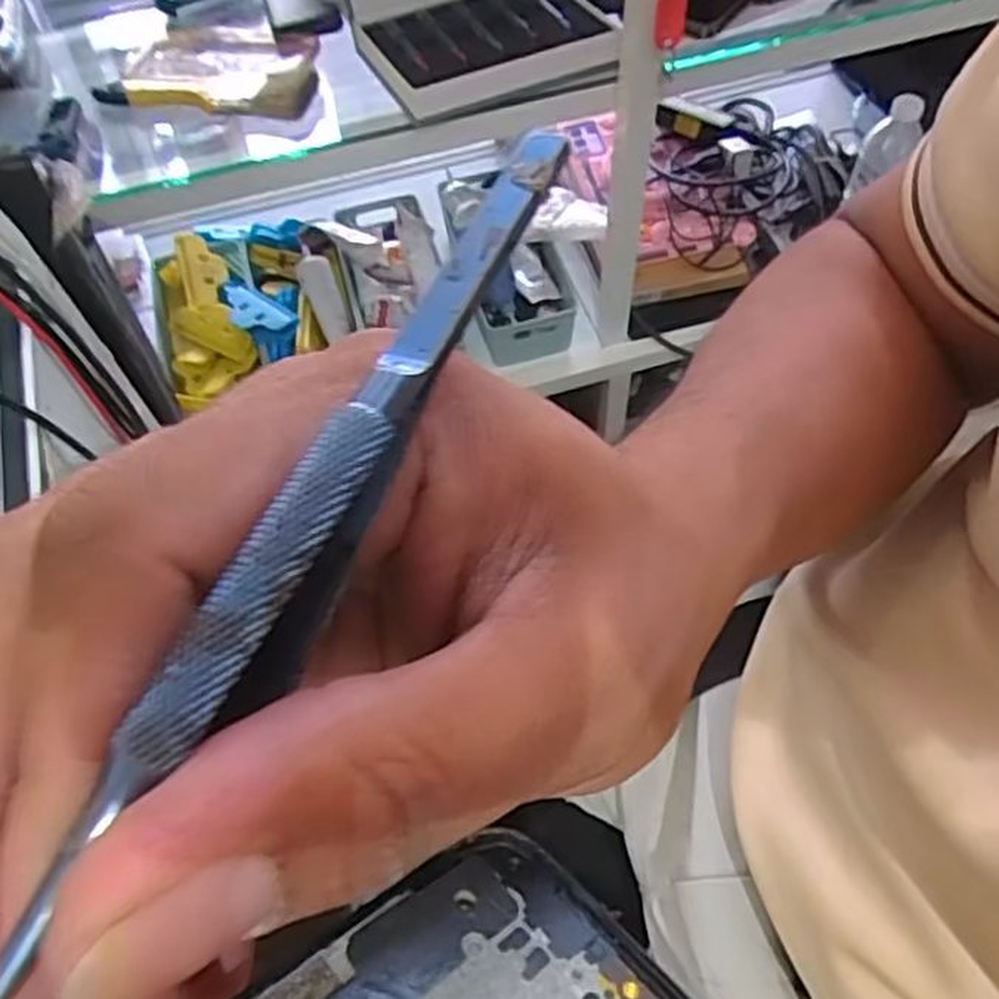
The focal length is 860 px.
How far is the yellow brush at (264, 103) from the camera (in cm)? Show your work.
Opposite edges: (98, 103), (319, 86)
Physical size parallel to the image plane: about 18.0 cm
Apparent size = sqrt((319 - 98)^2 + (103 - 86)^2) = 222 px
Distance = focal length * physical size / apparent size = 860 * 18.0 / 222 = 69.7 cm
